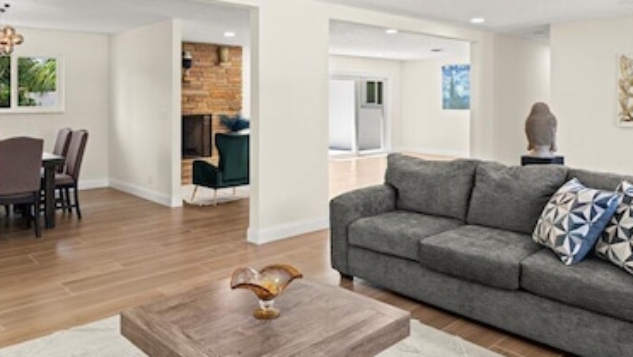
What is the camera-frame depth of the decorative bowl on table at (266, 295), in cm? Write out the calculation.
Edges: (230, 276), (302, 276)
Actual size across the view: about 29.8 cm
Apparent size = 302 - 230 = 72 px
Focal length: about 530 px
Depth = focal length * actual size / apparent size = 530 * 29.8 / 72 = 219.4 cm
